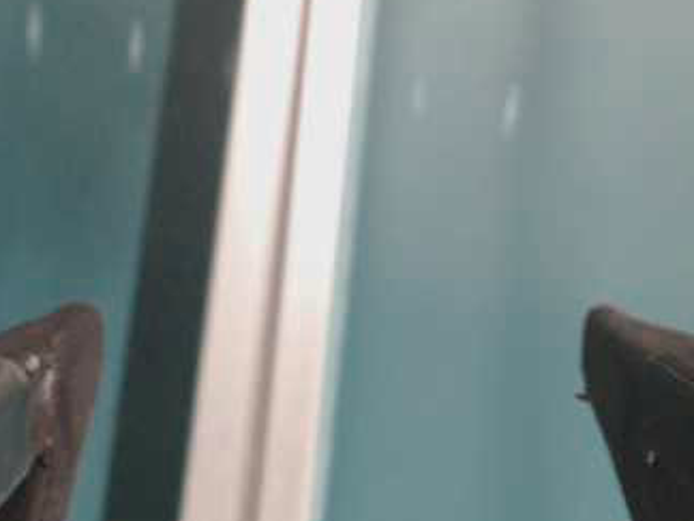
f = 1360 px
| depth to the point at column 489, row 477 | 16 in |
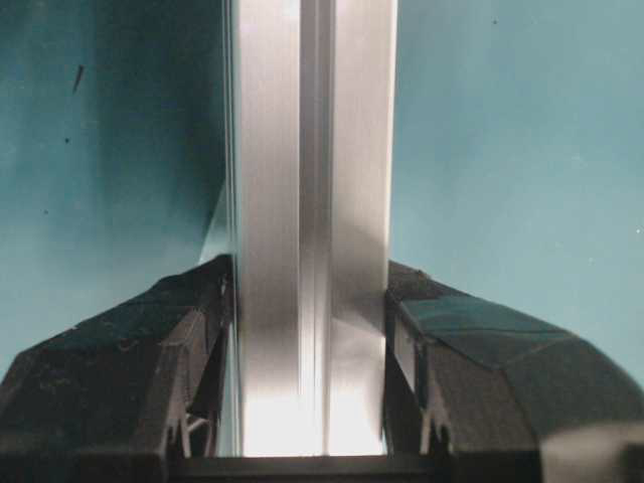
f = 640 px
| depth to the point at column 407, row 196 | 8 in |
